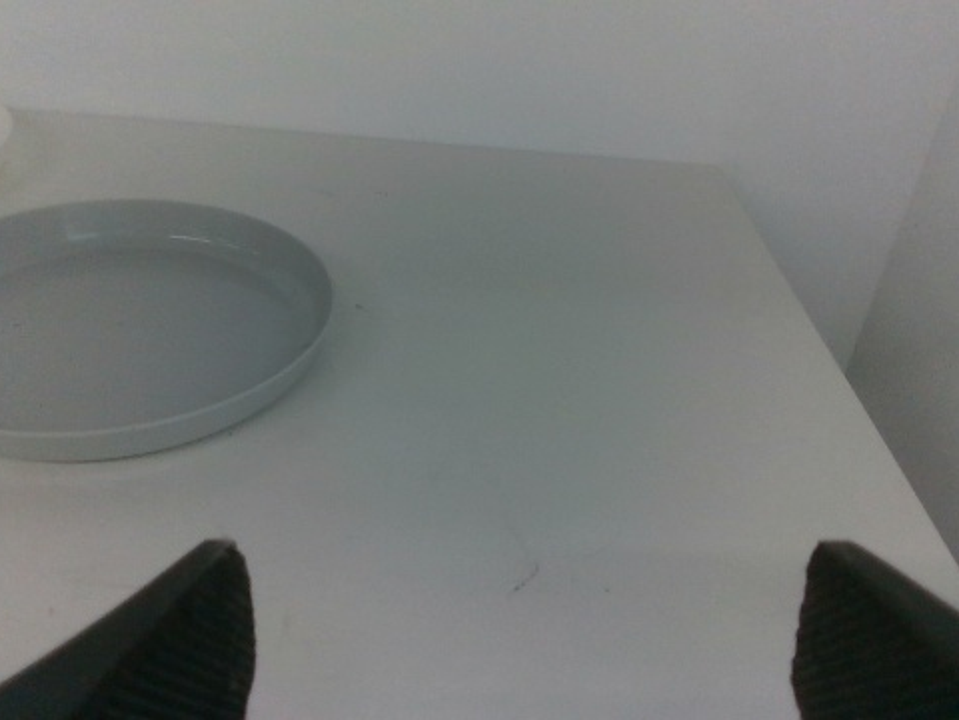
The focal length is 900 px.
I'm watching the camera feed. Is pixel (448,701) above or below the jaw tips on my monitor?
below

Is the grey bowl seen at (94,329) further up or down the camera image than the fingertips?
up

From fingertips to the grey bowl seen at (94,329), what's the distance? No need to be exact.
33 cm

